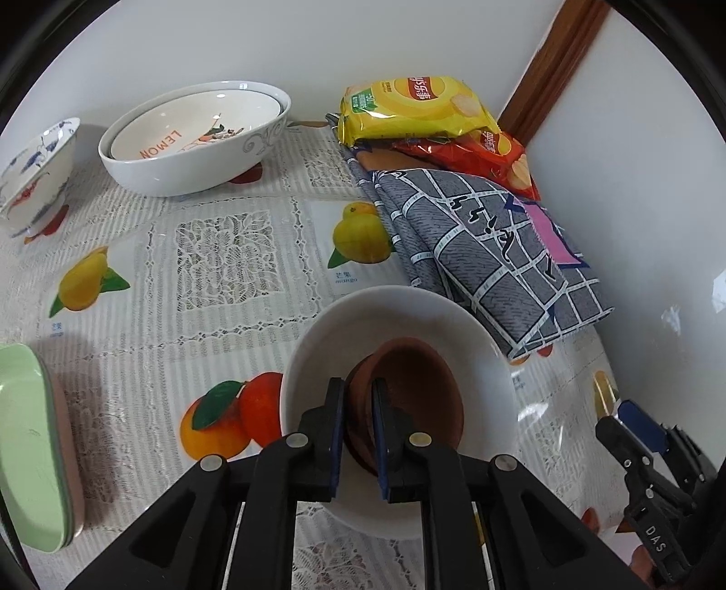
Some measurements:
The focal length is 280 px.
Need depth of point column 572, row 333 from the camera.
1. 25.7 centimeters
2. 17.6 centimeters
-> 1
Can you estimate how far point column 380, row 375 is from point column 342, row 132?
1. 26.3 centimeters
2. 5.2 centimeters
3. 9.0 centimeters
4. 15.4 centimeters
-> 1
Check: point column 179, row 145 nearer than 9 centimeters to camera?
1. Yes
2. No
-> 2
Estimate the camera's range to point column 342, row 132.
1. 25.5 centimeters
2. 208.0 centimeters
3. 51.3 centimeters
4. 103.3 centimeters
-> 1
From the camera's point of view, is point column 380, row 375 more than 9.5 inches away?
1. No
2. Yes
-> 1
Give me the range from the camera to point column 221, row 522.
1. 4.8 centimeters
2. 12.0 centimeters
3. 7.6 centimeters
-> 1
